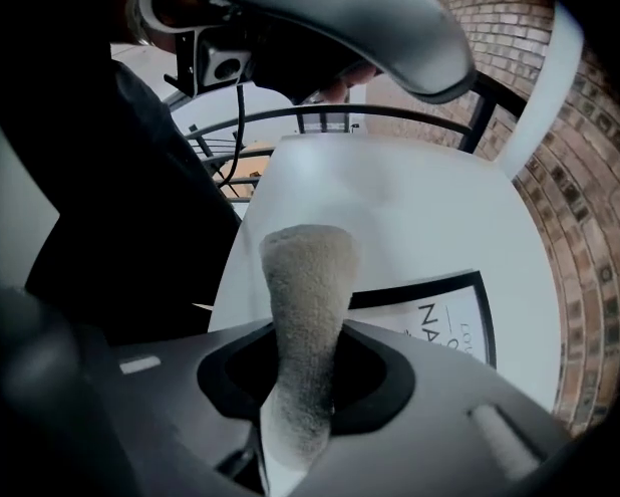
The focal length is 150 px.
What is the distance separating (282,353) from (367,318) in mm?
85

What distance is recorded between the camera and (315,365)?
7.7 centimetres

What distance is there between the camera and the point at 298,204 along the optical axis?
19.5 cm

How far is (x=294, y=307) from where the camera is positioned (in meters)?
0.085

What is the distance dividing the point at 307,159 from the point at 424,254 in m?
0.230

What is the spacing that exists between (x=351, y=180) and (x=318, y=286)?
0.589 feet

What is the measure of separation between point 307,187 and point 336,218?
6.9 cm

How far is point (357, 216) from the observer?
6.97 inches

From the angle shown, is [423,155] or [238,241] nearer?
[238,241]

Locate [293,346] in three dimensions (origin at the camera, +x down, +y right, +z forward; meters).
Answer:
(0.058, -0.010, 0.080)

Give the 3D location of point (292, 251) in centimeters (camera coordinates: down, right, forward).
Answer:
(0.2, -1.1, 9.0)

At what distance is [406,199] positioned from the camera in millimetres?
182

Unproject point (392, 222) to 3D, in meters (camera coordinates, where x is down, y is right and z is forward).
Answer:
(-0.032, 0.100, 0.168)

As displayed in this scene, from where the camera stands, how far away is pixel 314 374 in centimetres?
7.5

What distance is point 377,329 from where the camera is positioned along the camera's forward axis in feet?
0.263

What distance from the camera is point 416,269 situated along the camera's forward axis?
0.463 ft

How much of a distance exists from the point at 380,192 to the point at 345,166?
75mm

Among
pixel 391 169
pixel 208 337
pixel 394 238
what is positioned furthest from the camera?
pixel 391 169

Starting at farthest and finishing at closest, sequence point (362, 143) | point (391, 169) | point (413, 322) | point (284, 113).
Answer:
point (284, 113) → point (362, 143) → point (391, 169) → point (413, 322)

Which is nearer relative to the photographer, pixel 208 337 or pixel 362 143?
pixel 208 337

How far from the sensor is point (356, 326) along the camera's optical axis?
0.086 m

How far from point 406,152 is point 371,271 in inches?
10.13

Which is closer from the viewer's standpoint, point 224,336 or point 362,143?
point 224,336
